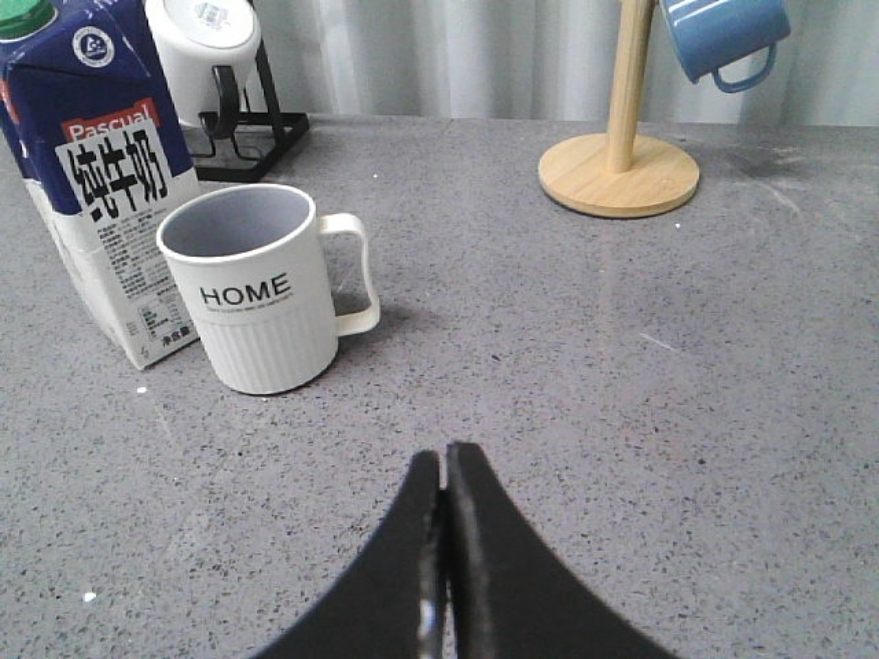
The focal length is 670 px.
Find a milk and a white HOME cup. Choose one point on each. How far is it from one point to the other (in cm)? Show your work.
Milk: pixel (99, 177), depth ≈ 34.4 cm
White HOME cup: pixel (263, 293), depth ≈ 34.1 cm
Gap in the image plane ≈ 10.1 cm
Depth gap = 34.4 - 34.1 = 0.3 cm
Total distance = √(gap in the image plane² + depth gap²) = √(10.1² + 0.3²) = 10.1 cm
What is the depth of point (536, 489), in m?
0.321
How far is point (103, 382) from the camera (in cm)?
41.1
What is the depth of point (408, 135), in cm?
67.5
